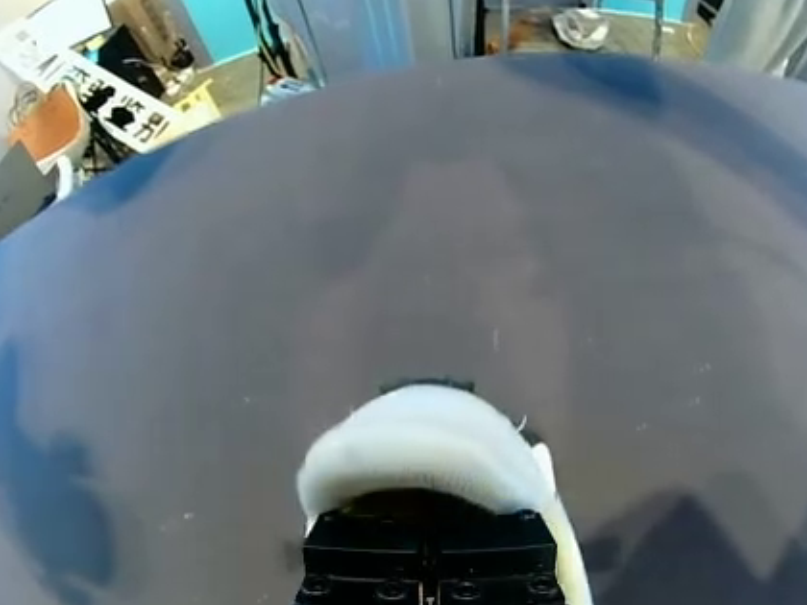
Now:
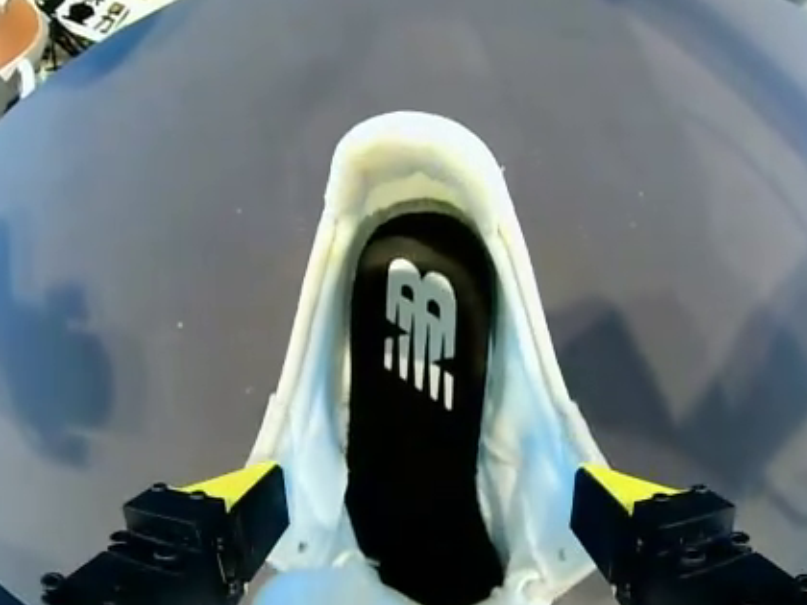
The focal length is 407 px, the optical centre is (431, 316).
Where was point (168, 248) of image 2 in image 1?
[174, 427]
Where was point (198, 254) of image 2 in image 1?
[206, 442]
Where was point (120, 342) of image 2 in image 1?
[125, 513]
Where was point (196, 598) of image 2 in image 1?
on the gripper
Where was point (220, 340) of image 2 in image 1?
[230, 540]
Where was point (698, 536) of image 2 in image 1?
on the gripper
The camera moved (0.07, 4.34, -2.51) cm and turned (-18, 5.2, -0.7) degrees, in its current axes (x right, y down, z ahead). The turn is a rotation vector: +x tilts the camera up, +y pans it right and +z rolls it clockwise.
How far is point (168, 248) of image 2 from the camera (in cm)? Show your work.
Same point in image 1: (174, 427)
Lens distortion: too large to triangulate
Estimated depth ≈ 21.2 cm
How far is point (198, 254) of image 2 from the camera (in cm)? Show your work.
Same point in image 1: (206, 442)
Lens distortion: too large to triangulate
Estimated depth ≈ 21.2 cm
